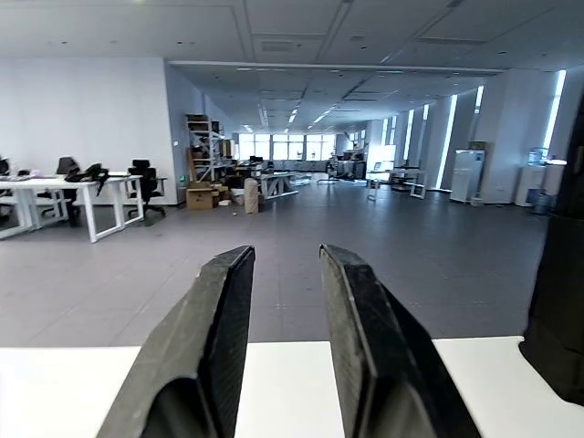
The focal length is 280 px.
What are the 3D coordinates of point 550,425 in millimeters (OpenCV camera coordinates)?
(309, 225, 318)

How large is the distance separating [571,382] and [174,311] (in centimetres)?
50.6

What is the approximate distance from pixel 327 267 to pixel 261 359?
386mm

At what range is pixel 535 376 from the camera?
39.6 cm

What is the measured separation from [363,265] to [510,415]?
1.371 ft

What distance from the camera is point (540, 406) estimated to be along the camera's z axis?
345 mm

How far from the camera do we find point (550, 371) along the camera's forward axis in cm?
37.7

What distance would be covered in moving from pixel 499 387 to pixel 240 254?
0.467m

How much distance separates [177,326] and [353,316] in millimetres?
39

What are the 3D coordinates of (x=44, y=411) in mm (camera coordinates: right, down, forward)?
(-296, 212, 326)

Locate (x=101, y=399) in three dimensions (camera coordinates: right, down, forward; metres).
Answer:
(-0.238, 0.207, 0.350)

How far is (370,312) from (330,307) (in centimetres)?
2.3

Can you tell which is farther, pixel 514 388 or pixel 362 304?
pixel 514 388

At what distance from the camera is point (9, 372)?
0.380 meters

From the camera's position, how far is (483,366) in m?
0.417

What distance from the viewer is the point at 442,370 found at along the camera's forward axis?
0.055m

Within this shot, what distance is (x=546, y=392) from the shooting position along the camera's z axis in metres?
0.366

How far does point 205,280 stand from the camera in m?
0.071

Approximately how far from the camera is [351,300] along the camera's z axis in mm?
65
